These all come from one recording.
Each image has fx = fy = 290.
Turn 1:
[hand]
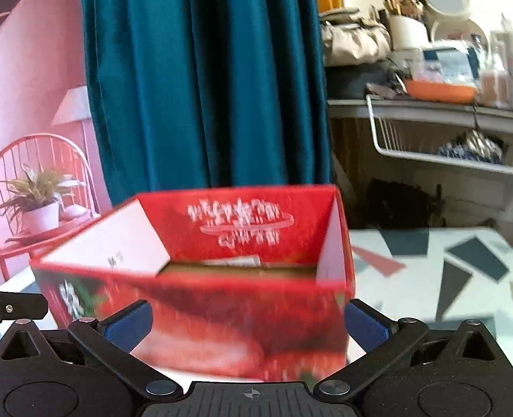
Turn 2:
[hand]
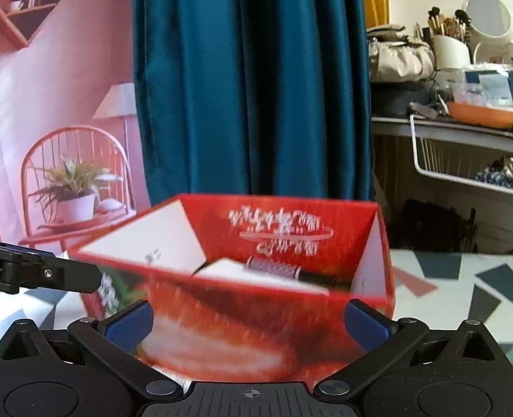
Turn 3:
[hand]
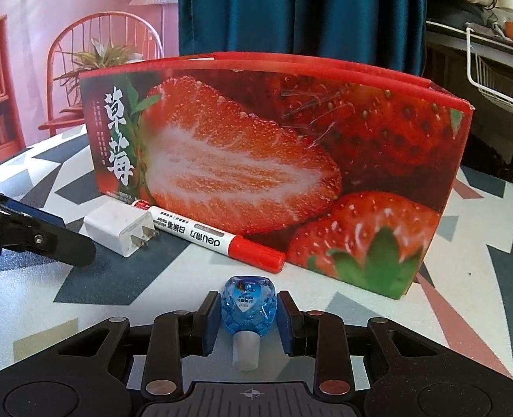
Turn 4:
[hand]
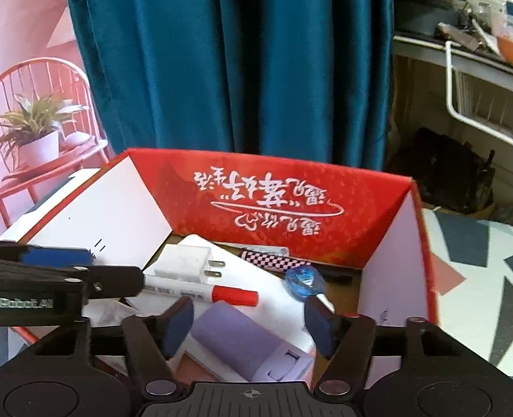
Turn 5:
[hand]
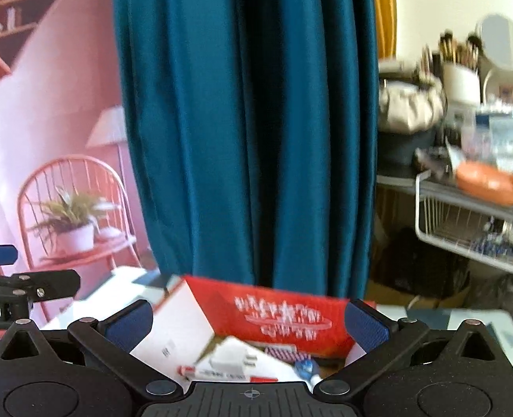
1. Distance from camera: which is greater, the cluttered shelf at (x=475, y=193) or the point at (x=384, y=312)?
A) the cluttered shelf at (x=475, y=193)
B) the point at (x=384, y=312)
B
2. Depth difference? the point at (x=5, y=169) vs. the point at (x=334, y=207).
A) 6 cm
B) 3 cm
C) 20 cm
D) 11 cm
D
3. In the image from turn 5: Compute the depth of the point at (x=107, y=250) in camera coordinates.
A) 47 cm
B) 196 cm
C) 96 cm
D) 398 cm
C
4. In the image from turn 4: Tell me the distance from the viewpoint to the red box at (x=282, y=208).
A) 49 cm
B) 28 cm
B
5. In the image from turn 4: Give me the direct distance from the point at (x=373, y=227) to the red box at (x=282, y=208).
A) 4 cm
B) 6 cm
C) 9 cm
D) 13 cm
C
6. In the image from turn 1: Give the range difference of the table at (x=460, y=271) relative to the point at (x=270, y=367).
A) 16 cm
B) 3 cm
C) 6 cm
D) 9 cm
A
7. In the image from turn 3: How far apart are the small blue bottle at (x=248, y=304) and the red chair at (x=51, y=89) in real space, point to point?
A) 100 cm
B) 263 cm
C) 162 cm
A
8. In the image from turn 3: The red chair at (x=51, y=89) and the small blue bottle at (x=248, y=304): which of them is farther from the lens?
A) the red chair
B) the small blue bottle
A
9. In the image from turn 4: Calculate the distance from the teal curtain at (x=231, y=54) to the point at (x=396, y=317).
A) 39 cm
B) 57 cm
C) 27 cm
A
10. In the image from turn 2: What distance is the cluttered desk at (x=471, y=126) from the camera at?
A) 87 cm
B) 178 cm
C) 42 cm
C
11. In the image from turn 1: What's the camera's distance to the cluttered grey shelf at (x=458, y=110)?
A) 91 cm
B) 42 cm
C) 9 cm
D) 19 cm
B
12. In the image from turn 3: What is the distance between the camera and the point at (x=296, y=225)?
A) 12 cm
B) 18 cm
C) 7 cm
B
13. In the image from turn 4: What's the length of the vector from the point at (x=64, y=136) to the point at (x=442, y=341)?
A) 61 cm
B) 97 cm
B
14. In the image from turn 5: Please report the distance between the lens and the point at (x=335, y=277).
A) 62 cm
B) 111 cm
A
